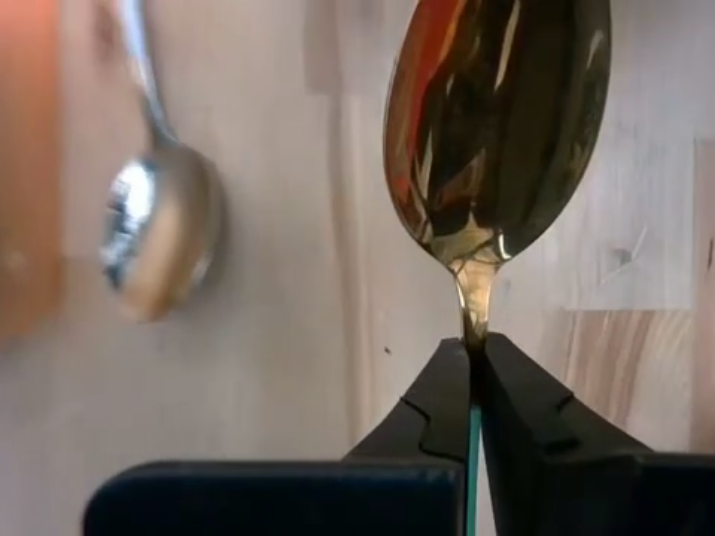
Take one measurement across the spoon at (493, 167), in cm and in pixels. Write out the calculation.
Real size ~ 4.0 cm
Opposite edges: (385, 146), (576, 184)
Apparent size = sqrt((576 - 385)**2 + (184 - 146)**2) = 195 px
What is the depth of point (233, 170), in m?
0.141
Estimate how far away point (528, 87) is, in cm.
9.0
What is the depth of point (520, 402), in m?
0.073
